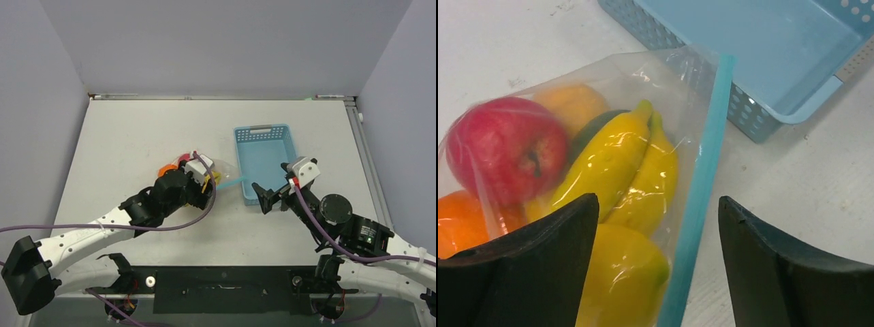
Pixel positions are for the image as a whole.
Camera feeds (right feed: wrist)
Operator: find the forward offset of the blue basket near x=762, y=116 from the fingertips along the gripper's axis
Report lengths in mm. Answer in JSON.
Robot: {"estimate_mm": 120}
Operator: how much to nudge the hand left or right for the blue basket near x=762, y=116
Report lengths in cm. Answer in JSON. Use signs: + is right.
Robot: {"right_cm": 9}
